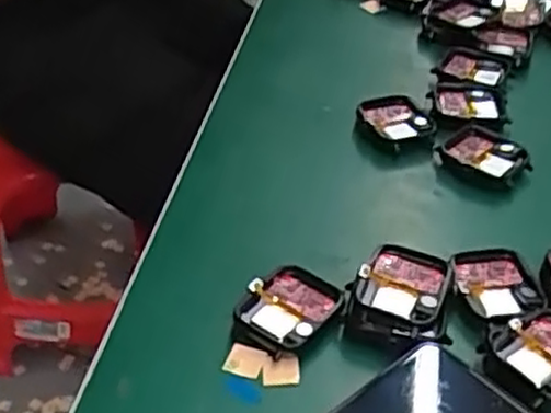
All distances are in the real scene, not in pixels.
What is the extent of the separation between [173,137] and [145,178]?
70 millimetres

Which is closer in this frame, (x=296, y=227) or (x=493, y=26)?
(x=296, y=227)

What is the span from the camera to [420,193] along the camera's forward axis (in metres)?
0.440

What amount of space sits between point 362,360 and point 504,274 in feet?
0.266

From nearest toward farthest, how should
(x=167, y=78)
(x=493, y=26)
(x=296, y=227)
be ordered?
(x=296, y=227) → (x=493, y=26) → (x=167, y=78)

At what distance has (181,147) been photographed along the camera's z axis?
864 mm

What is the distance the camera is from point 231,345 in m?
0.354

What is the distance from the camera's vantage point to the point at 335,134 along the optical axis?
0.481 m

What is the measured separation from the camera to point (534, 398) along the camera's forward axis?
1.035ft

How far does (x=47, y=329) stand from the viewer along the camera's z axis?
1.148m

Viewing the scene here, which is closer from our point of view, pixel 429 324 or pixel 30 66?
pixel 429 324

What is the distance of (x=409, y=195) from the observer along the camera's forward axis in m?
0.438

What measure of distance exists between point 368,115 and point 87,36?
1.463 feet

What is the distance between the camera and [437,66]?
0.525 meters

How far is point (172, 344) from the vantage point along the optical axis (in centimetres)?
35.8

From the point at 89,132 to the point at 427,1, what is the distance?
45.4 centimetres

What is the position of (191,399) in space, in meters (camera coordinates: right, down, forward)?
(-0.034, 0.079, 0.338)

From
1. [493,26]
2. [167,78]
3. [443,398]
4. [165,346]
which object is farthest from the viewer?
[167,78]

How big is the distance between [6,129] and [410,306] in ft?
2.304

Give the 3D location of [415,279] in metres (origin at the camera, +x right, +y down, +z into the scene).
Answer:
(0.062, 0.033, 0.364)

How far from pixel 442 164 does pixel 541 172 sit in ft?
0.210

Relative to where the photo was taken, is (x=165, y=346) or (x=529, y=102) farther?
(x=529, y=102)

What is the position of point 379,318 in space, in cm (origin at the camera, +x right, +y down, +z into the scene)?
(4.5, 4.8, 35.1)
